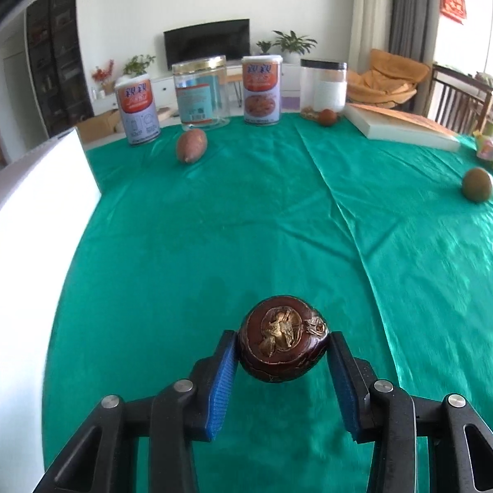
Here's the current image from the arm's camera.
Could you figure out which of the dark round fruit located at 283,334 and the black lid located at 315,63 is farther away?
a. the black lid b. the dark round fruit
a.
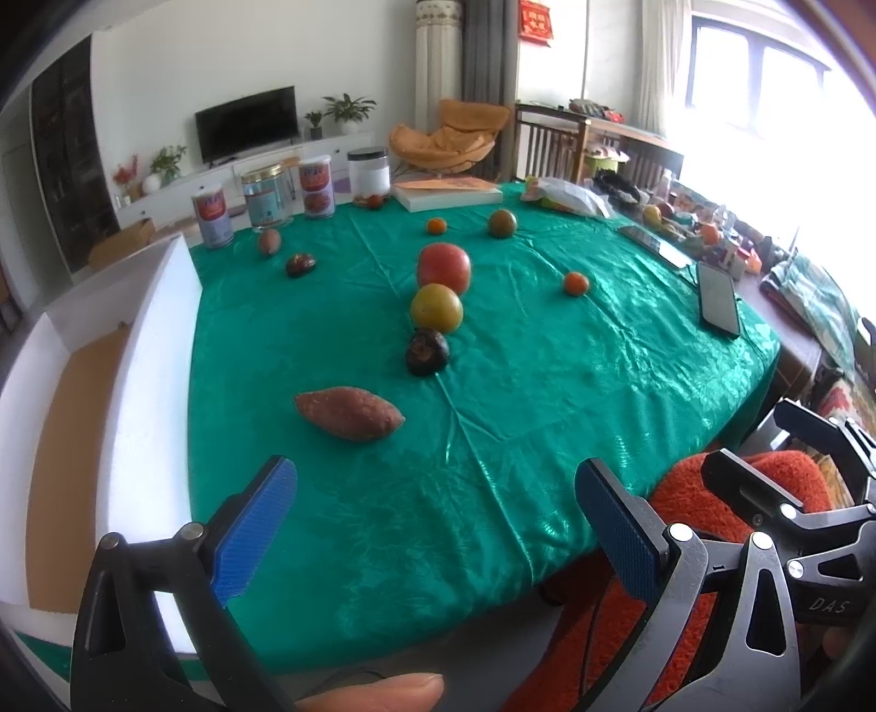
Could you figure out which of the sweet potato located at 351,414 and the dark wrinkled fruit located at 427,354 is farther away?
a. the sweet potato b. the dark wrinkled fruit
b.
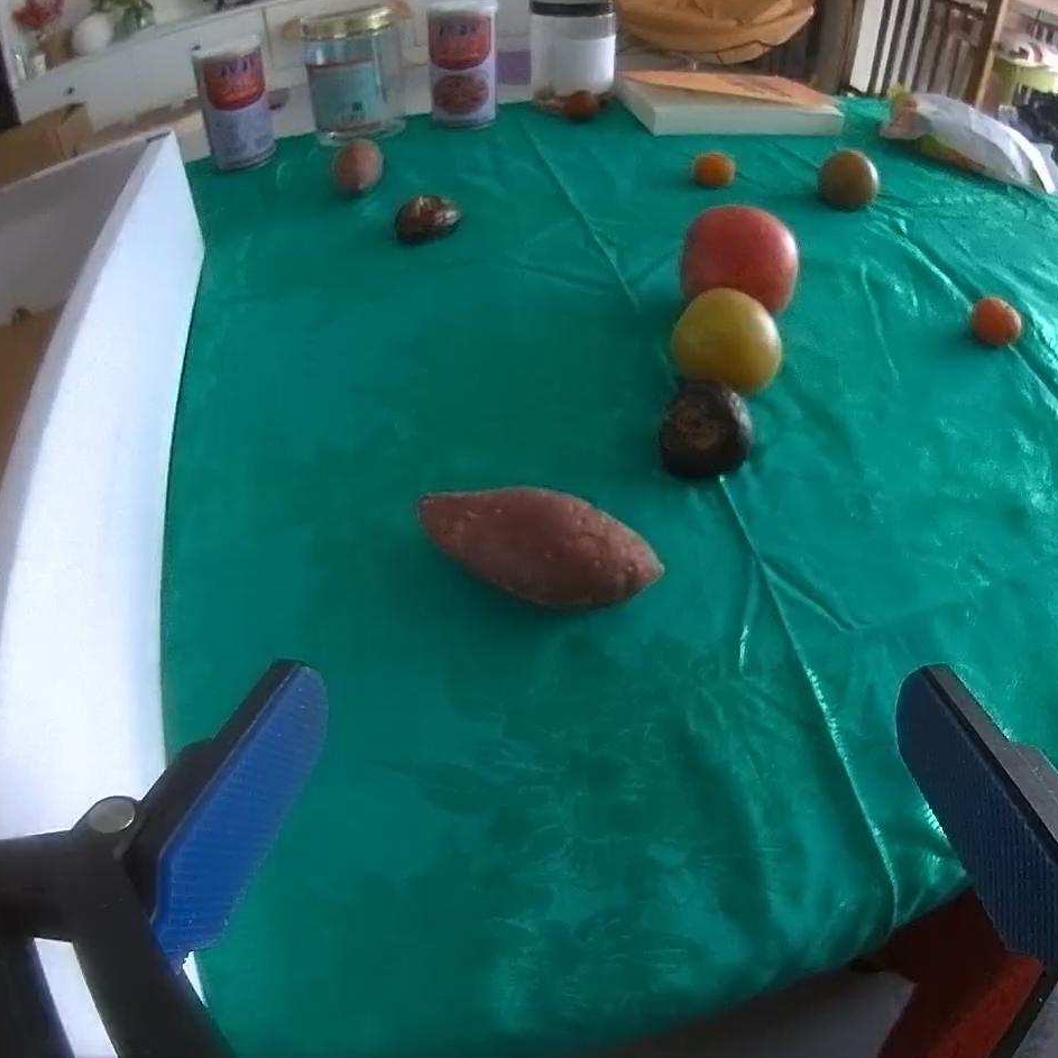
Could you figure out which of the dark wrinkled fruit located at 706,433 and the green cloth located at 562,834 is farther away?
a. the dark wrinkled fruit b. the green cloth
a.
